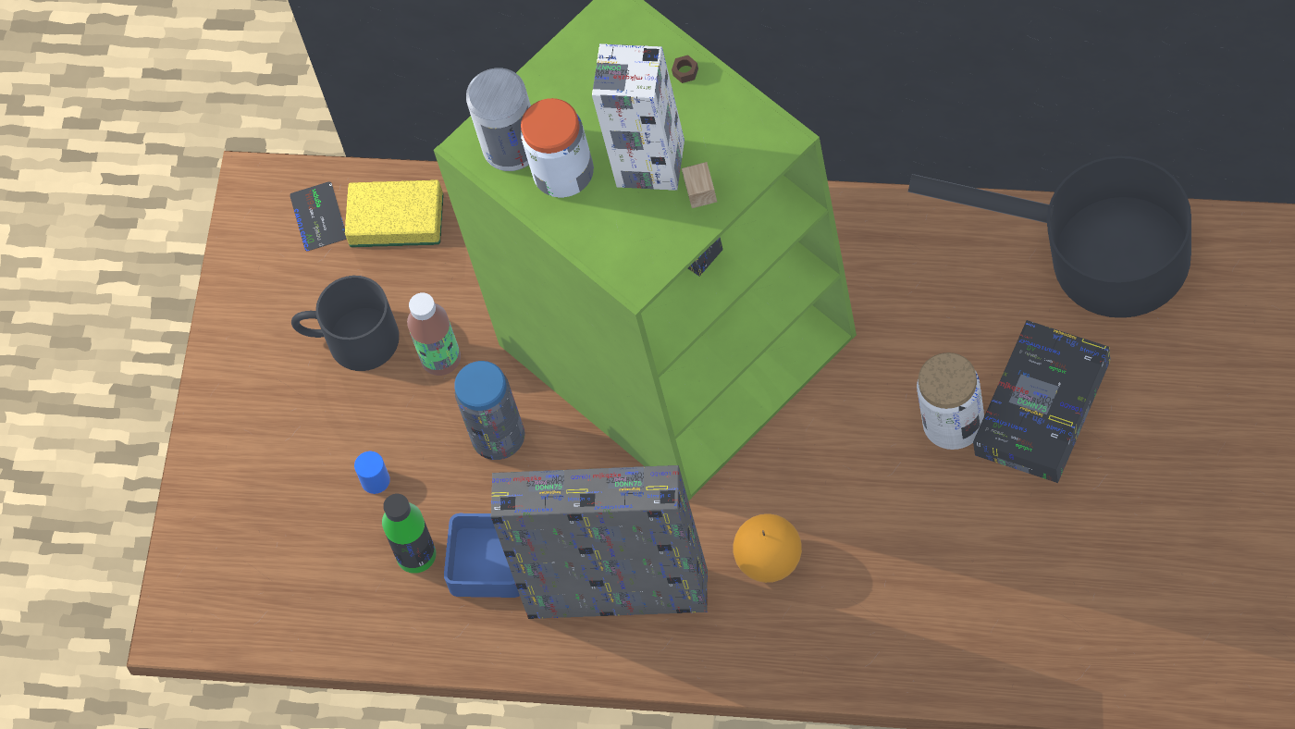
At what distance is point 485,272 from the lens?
17.811ft

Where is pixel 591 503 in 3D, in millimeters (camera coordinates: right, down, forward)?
(-62, 155, 5201)

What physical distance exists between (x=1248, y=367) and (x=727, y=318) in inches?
24.46

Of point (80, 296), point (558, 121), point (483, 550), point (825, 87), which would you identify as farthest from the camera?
point (80, 296)

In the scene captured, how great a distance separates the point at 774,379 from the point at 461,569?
437mm

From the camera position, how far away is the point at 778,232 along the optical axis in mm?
5284

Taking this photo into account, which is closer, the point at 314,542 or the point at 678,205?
the point at 678,205

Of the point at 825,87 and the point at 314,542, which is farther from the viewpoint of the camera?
the point at 825,87

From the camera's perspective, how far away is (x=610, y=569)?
17.494 feet

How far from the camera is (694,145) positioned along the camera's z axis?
5167 mm

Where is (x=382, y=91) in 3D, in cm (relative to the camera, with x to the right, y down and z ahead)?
(-35.9, -37.0, 630.9)

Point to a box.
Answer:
(638, 117)

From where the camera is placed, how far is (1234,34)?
5.90 meters

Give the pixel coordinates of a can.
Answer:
(499, 117)

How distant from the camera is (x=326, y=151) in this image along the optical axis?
262.93 inches

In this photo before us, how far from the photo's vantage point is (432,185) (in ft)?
18.72

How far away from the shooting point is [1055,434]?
5.44 metres

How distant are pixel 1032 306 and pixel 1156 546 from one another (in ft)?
1.14

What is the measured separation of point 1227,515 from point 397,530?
96.3cm
